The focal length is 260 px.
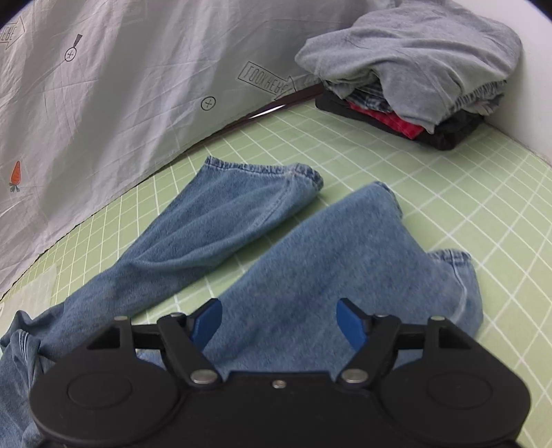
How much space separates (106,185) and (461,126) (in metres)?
0.63

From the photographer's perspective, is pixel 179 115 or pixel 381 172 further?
pixel 179 115

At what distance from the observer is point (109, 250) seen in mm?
325

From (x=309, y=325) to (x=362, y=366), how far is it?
134mm

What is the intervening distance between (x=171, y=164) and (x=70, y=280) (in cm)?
28.4

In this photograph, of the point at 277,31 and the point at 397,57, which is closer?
the point at 397,57

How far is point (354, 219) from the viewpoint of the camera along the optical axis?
19.8 centimetres

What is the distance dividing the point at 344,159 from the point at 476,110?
9.06 inches

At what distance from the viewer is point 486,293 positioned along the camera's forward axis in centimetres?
17.3

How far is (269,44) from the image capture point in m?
0.36

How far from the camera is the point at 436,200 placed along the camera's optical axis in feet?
0.83

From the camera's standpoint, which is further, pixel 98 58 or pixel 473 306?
pixel 98 58

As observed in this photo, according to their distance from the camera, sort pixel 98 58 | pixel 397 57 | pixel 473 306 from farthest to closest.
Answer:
pixel 98 58 > pixel 397 57 > pixel 473 306

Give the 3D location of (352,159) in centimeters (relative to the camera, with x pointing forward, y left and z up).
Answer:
(33.2, -9.7, 11.0)

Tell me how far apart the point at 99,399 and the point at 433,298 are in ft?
0.62

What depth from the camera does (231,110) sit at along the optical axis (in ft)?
1.41

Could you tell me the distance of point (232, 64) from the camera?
0.36m

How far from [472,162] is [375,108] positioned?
164 mm

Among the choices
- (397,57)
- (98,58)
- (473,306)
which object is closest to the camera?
(473,306)

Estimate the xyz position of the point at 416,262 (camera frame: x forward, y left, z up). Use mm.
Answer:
(171, -99, -17)

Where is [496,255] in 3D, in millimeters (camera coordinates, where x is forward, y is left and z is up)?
(191, -215, -16)

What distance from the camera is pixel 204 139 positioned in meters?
0.49

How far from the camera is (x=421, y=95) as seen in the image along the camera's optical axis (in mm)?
203
